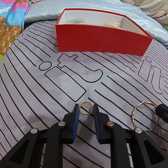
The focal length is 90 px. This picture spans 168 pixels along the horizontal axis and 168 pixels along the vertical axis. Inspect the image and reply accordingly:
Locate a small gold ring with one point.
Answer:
(86, 108)

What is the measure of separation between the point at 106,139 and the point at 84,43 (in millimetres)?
174

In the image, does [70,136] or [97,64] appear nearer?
[70,136]

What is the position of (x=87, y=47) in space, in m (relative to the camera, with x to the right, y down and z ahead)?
(0.007, -0.079, 0.190)

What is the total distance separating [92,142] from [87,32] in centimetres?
18.5

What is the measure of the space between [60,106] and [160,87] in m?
0.224

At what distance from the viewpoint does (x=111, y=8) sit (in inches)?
16.41

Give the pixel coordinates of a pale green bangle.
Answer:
[75, 21]

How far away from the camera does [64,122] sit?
0.078 metres

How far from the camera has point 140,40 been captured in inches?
6.71

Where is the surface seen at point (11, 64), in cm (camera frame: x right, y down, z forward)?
(-16.6, -4.4, 16.1)

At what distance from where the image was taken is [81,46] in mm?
187

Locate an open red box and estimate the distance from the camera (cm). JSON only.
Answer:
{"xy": [100, 43], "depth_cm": 18.1}

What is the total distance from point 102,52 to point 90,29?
6.6cm

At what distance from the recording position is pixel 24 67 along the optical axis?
6.27 inches

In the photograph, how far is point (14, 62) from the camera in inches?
6.48

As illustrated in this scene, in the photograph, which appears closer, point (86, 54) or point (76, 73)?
point (76, 73)

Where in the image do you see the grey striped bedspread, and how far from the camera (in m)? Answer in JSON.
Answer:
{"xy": [25, 98], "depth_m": 0.129}

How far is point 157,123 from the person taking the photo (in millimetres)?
125

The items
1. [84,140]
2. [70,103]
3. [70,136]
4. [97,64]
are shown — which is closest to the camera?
[70,136]

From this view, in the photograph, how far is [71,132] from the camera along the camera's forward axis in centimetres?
6.9
